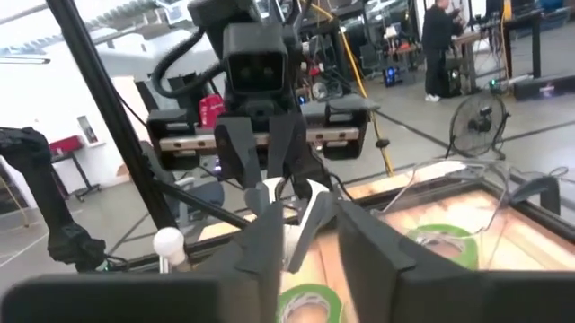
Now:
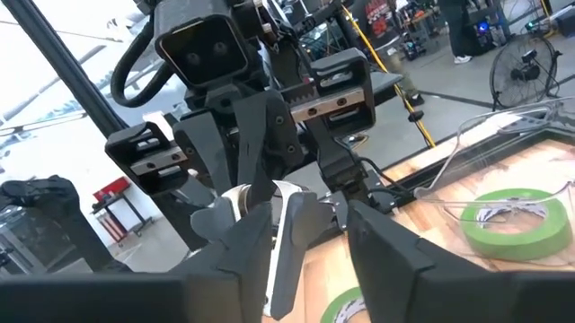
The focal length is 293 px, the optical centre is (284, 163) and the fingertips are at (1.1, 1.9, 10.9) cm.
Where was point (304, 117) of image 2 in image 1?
[312, 138]
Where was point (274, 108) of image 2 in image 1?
[299, 128]
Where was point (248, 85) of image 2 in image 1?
[278, 103]
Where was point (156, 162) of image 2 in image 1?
[183, 144]
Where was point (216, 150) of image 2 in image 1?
[249, 147]
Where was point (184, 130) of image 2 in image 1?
[225, 126]
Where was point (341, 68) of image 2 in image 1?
[348, 111]
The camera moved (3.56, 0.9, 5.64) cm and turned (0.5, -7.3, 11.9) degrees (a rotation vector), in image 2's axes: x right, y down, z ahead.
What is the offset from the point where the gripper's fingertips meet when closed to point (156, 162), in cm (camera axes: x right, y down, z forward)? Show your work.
In image 1: (183, 144)
Lens distortion: small
Without the rotation = (183, 144) rotated by (-0.5, 7.3, -11.9) degrees = (222, 164)
Shift in x = 222 − 156 = 66 px
Pixels from centre = 222 − 284 = -62 px
Depth = (focal length × move right − pixels from centre × move ahead) ÷ shift = (293 × 3.56 − (-62) × 5.64) ÷ 66 = (1043.08 − (-349.68)) ÷ 66 = 1392.76 ÷ 66 = 21.1 cm
Right of the camera = (x − centre x) × depth ÷ focal length = (156 − 284) × 21.1 ÷ 293 = -9.2 cm
Down from the camera = (y − centre y) × depth ÷ focal length = (162 − 163) × 21.1 ÷ 293 = -0.1 cm
Offset = (right, down, depth) − fingertips = (-9.2, -0.1, 21.1) − (1.1, 1.9, 10.9) = (-10.3, -2.0, 10.2) cm
Between the fingers? no
